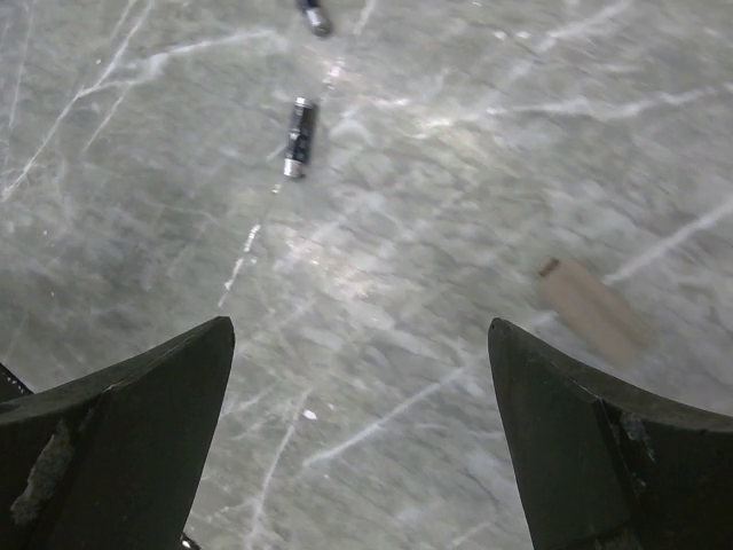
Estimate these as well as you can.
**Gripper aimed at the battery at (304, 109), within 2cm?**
Nope.

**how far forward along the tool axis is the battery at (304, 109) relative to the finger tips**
About 14.5cm.

